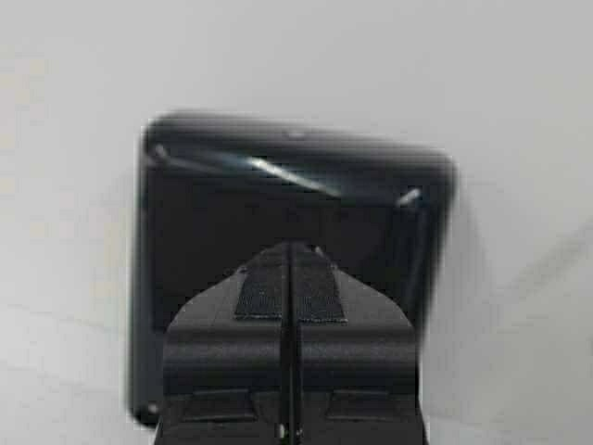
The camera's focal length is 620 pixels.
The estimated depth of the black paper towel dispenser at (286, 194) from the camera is 53.8 centimeters.
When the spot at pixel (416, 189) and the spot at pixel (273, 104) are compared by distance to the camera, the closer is the spot at pixel (416, 189).
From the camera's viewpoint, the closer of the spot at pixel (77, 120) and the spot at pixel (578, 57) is the spot at pixel (578, 57).
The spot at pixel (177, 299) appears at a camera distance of 58.6 centimeters.
